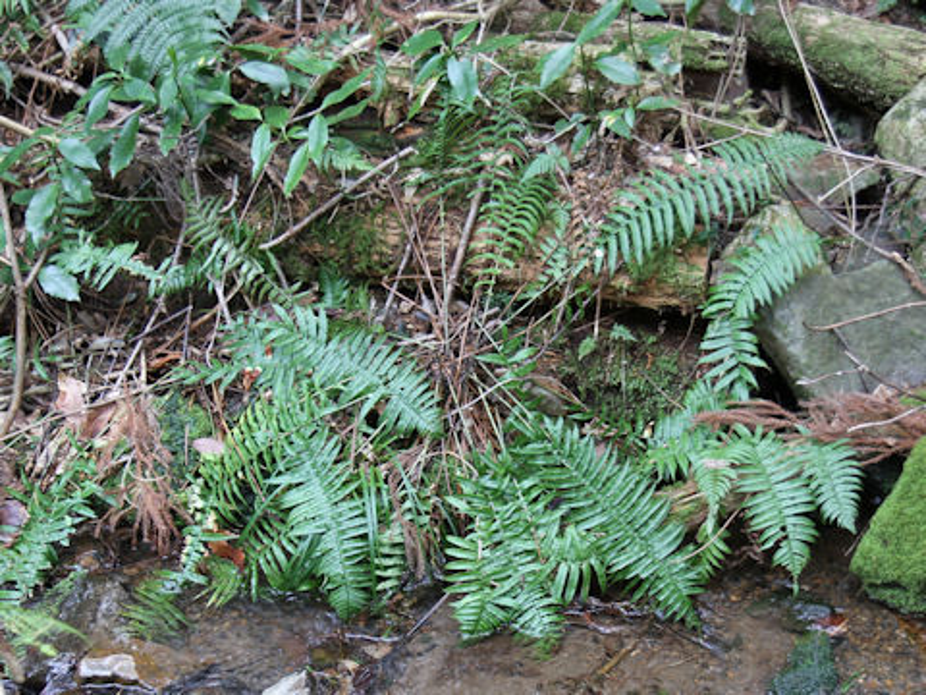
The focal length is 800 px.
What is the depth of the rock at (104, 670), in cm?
272.9
